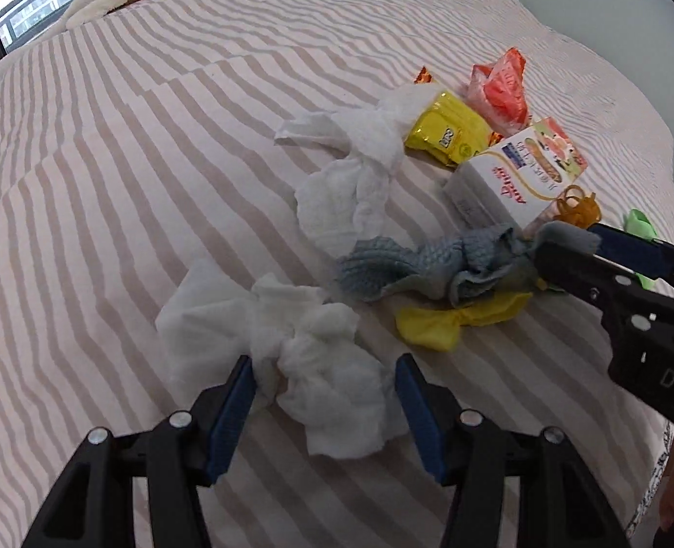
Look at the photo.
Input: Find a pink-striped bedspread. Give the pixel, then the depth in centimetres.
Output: 103,214, 14 cm
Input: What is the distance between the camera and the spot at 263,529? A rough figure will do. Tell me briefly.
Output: Seen from the camera, the spot at 263,529 lies at a depth of 9 cm.
